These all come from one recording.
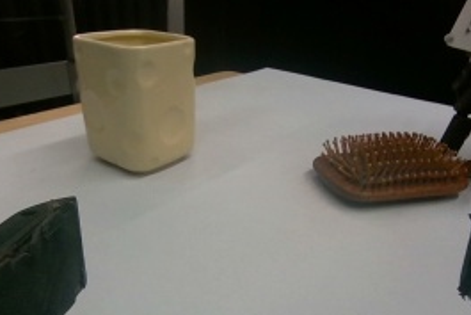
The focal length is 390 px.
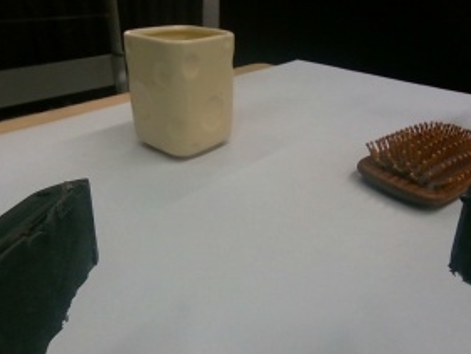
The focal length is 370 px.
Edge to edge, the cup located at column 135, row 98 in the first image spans ten centimetres.
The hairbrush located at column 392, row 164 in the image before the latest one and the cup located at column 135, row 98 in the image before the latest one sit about twenty-two centimetres from each other.
